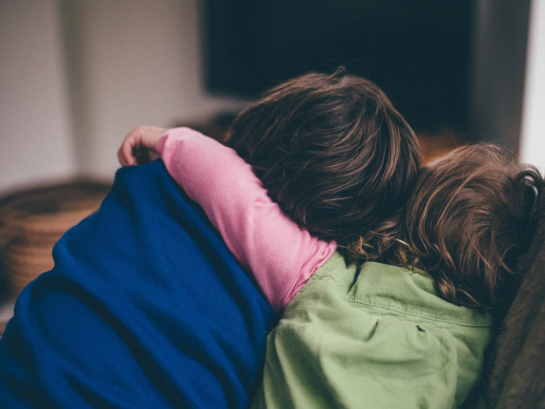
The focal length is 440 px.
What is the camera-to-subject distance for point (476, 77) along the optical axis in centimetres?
150

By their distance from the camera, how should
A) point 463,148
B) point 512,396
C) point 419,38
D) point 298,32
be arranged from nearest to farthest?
point 512,396
point 463,148
point 419,38
point 298,32

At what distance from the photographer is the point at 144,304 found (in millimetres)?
481

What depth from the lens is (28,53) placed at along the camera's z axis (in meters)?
2.02

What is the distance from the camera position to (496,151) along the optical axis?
0.60 meters

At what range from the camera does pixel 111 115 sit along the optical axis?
2314 mm

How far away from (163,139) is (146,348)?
299 millimetres

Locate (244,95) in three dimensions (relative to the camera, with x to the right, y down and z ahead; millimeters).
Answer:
(-123, -492, 1993)

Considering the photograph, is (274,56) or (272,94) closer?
(272,94)

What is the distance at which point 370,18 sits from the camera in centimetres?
152

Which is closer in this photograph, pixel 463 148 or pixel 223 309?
pixel 223 309

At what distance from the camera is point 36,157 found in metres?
2.13

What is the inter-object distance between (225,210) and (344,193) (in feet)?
0.52

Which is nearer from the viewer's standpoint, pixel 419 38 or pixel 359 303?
pixel 359 303

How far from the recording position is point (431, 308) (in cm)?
49

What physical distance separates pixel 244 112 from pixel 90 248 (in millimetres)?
300

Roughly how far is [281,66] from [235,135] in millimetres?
1251

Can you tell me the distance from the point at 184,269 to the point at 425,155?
98cm

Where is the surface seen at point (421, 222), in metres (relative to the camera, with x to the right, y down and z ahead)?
(0.18, 0.02, 0.54)

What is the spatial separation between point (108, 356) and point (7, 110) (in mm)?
1883

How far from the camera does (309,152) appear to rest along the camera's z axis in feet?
1.87

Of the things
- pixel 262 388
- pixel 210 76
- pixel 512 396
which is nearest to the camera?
pixel 512 396

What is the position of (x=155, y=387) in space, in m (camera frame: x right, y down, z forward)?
(-0.12, 0.19, 0.47)
